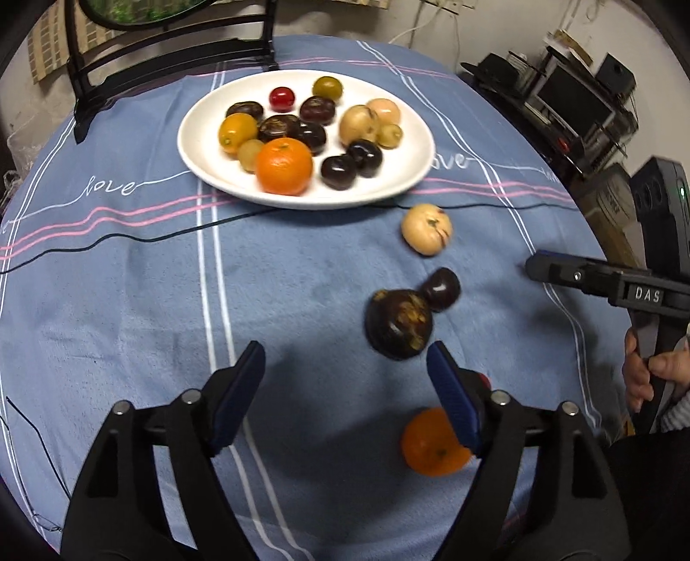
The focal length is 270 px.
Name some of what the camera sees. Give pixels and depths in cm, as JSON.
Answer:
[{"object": "plate", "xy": [194, 143], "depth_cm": 19.7}, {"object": "cloth", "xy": [302, 268], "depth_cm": 18.6}]

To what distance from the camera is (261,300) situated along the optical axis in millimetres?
170

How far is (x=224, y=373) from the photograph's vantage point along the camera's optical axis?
3.37 inches

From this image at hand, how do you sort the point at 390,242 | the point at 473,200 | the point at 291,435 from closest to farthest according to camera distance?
the point at 291,435
the point at 390,242
the point at 473,200

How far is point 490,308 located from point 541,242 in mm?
139

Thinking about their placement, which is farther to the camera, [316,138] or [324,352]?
[316,138]

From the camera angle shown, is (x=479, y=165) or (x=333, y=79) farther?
(x=479, y=165)

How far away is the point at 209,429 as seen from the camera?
61 mm

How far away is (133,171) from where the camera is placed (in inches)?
7.67

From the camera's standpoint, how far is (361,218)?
21.3 cm

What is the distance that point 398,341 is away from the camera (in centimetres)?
15.2

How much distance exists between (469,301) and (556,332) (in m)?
0.116

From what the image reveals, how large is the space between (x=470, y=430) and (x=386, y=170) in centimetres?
22.8

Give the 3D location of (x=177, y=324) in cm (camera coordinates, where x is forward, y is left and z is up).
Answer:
(14.8, 11.1, -3.4)

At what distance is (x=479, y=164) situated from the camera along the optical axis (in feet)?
0.916

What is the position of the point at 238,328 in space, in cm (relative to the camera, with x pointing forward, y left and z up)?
(15.8, 6.9, -3.5)

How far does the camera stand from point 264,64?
32.9 centimetres
